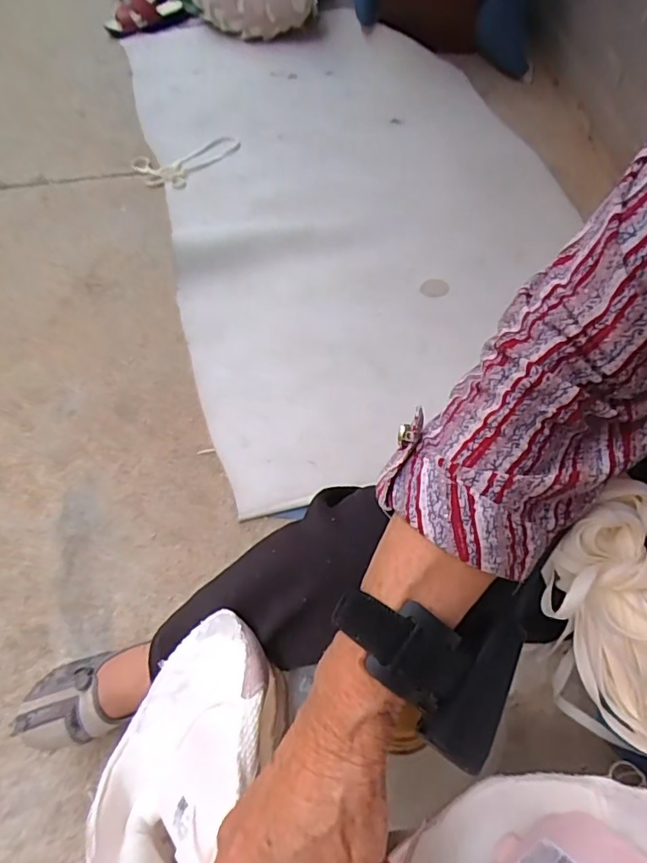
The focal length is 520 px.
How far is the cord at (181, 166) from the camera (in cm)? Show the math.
Edge pixels: (133, 172), (240, 143)
Physical size ≈ 26.7 cm
Size in pixels = √((240 - 133)² + (172 - 143)²) = 111 px
Distance = focal length × physical size / size in pixels = 520 × 26.7 / 111 = 125.1 cm
